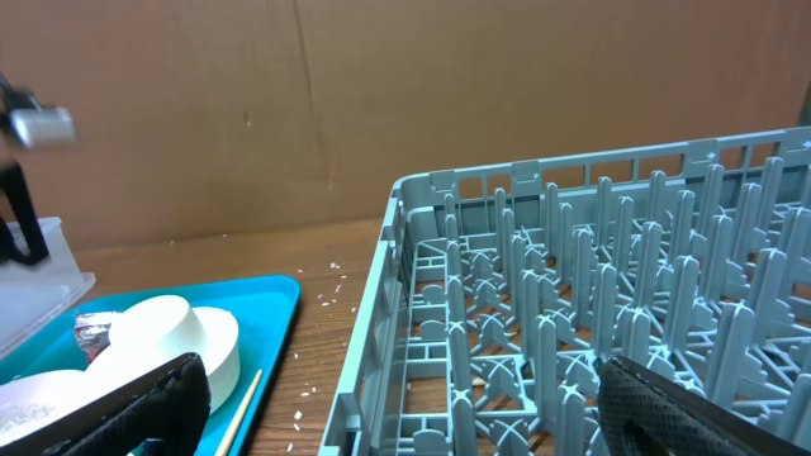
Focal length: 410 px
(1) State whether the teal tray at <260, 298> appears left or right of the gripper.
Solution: Hmm, left.
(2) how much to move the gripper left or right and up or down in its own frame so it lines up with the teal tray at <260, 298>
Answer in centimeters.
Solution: It's 16.6 cm to the left and 20.3 cm down.
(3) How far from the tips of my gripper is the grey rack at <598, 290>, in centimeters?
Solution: I'd put it at 23.9 cm.
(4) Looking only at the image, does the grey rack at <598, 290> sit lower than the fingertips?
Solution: No.
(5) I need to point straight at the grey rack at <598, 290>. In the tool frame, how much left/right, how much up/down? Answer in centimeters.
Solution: To line the gripper up with the grey rack at <598, 290> in its own frame, it should move 13.8 cm to the right and 9.0 cm down.
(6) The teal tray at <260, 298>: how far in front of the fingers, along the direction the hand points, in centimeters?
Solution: Roughly 32.5 cm ahead of the tips.
